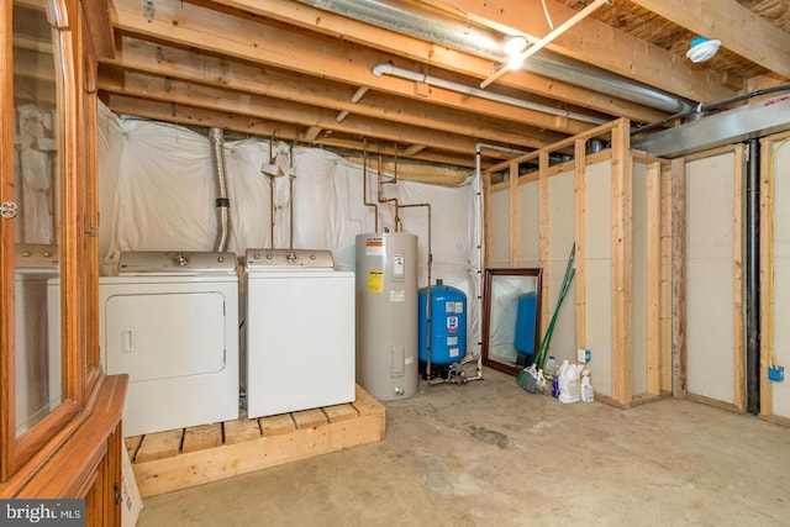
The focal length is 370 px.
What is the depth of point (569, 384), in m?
3.207
